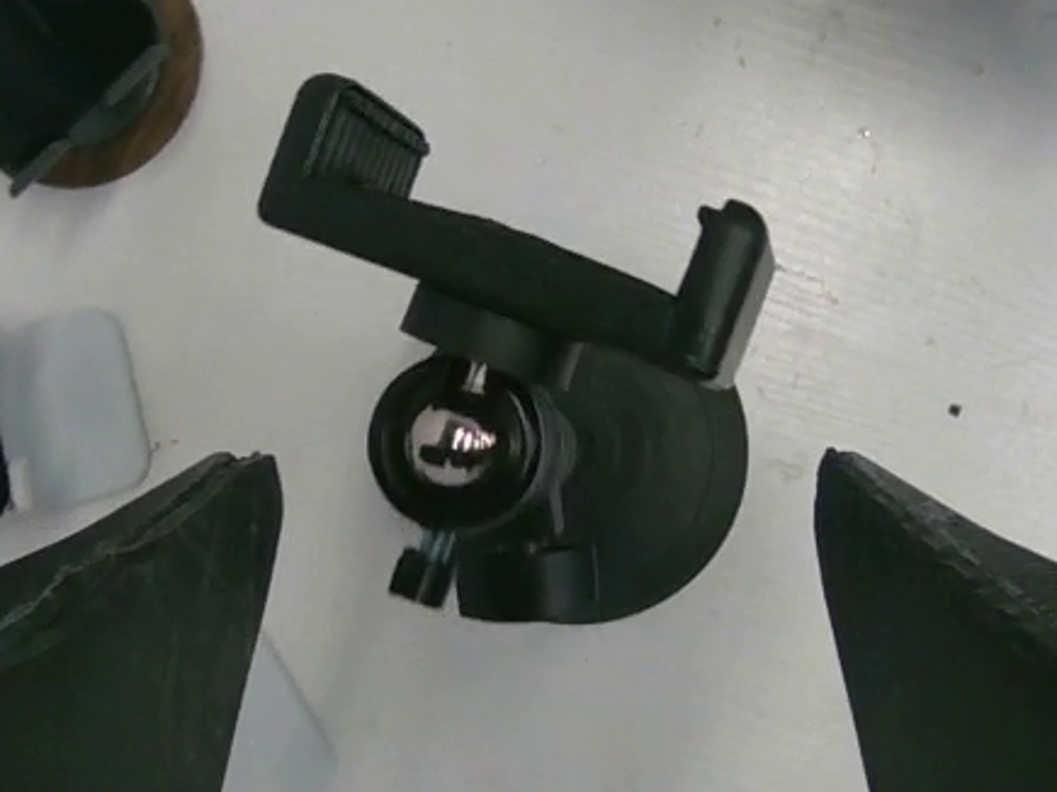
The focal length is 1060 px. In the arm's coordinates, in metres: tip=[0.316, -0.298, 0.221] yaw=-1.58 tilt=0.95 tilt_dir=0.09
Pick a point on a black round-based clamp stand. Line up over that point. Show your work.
Black round-based clamp stand: pixel (601, 387)
Spot straight below the gripper: (553, 469)
Offset right in the image ~ -0.010 m (measured parallel to the ground, though from here the point appears right of the landing spot)
Offset up in the image ~ 0.018 m
Image right, in the arm's axes = (cos(yaw), sin(yaw)) = (cos(-1.58), sin(-1.58)) = (-0.009, -1.000)
Image up, in the arm's axes = (-sin(yaw), cos(yaw)) = (1.000, -0.009)
Move = offset right * image right + offset up * image up = -0.010 * (-0.009, -1.000) + 0.018 * (1.000, -0.009) = (0.018, 0.010) m
New position = tip + move = (0.316, -0.298) + (0.018, 0.010) = (0.334, -0.288) m
Distance to move = sqrt(0.018**2 + 0.010**2) = 0.021 m
Lined up before moving (within 0.02 m)? 0.021 >= 0.02, so no
